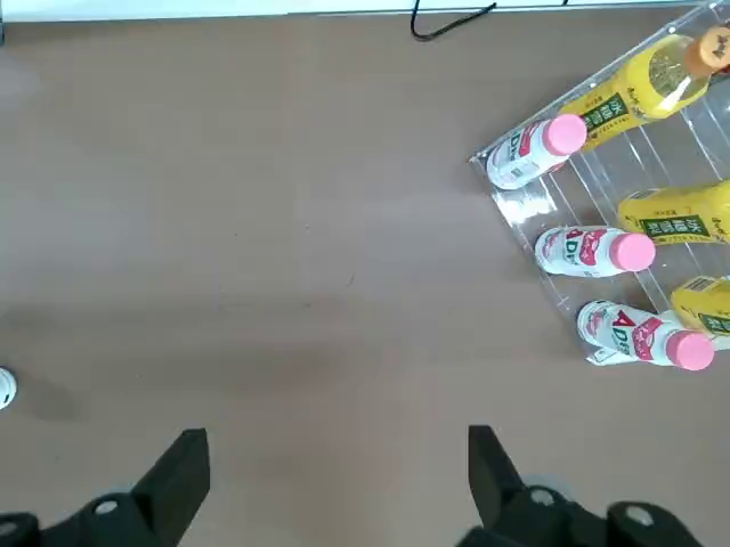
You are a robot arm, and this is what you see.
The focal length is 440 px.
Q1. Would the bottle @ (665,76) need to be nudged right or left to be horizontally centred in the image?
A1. Left.

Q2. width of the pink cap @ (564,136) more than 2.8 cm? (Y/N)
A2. Y.

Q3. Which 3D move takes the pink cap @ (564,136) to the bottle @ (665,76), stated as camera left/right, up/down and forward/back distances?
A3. Right 5.1 cm, then up 2.6 cm, then back 7.5 cm.

